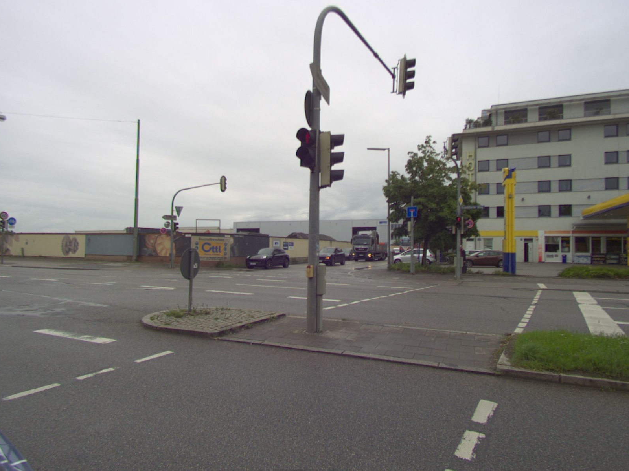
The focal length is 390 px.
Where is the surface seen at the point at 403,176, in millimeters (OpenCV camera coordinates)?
(6226, -4037, 28023)

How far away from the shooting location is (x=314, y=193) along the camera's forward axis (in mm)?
6316

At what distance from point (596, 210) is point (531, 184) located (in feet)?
29.8

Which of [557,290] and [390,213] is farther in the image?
[390,213]

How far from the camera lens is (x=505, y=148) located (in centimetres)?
4633

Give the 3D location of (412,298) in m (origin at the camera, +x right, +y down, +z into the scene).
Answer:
(3.00, 1.87, 12.23)

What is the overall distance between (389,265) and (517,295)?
1500cm

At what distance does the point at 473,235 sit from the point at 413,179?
4.69m

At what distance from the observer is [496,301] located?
38.4ft

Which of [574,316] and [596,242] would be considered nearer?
[574,316]

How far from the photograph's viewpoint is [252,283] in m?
16.9

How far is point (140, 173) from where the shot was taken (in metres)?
31.4

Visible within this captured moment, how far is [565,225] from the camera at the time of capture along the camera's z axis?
43899 millimetres

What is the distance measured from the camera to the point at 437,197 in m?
23.7

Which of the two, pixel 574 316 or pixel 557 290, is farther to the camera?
pixel 557 290

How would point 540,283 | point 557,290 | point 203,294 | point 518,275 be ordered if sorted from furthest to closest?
point 518,275 > point 540,283 > point 557,290 > point 203,294

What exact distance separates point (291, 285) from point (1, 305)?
9.85 meters

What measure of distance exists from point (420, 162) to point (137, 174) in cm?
2206

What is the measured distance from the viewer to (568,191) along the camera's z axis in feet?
145

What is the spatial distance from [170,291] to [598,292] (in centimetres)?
1618

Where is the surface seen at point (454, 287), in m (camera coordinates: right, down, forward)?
(6.09, 2.19, 17.40)

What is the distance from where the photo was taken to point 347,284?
18.0 metres

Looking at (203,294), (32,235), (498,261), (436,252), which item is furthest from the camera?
(436,252)
